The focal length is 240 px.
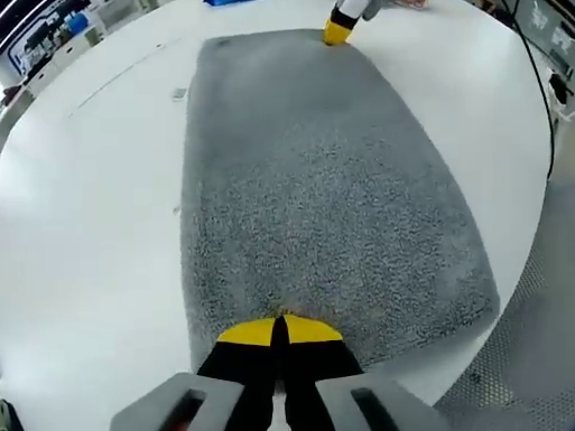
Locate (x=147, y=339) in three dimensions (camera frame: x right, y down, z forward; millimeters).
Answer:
(-94, 84, 123)

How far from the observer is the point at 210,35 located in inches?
11.64

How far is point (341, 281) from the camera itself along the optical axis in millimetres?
119

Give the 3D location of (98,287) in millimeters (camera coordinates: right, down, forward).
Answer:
(-152, 59, 139)

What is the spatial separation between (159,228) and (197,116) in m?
0.10

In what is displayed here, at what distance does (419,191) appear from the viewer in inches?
5.44

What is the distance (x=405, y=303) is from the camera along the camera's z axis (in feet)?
0.36

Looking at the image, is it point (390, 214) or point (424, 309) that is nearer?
point (424, 309)

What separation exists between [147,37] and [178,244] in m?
0.54

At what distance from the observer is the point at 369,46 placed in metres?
0.24

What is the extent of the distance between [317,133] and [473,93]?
0.24 metres

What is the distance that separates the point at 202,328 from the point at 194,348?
0.01m

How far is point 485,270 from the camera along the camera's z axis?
111 millimetres

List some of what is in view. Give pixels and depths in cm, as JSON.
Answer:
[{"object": "gray towel", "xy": [318, 184], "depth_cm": 14.5}]

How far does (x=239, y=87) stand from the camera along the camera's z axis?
19.7 cm

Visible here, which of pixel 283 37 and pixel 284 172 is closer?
pixel 284 172

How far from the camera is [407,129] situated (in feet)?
0.54

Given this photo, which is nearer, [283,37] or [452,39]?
[283,37]
